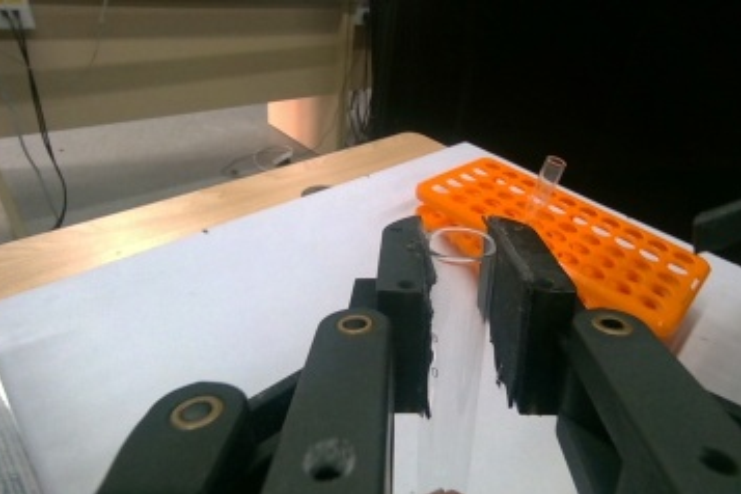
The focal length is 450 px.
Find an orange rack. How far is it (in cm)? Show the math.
Position in the image: (636, 275)
Edges: (433, 178), (690, 303)
Span in pixels = √((690 − 433)² + (303 − 178)²) = 286 px
True span ≈ 24.2 cm
Depth = focal length × true span ÷ span in pixels = 450 × 24.2 ÷ 286 = 38.1 cm
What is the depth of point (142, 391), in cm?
26.3
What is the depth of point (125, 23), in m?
1.259
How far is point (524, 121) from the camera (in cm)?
128.6
